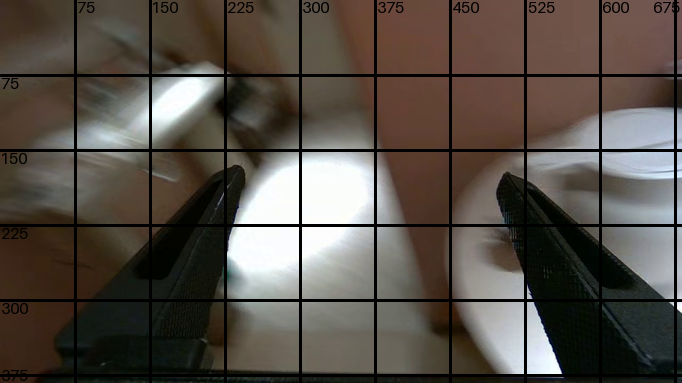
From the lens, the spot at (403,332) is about 1.34 m away.
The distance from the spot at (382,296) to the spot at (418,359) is 0.32 m.
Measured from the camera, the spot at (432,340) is 1.28 m away.
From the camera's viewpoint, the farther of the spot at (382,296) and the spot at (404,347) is the spot at (382,296).
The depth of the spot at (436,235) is 0.98 m.
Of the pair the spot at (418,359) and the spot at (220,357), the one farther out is the spot at (220,357).
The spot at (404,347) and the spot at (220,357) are 0.85 m apart.
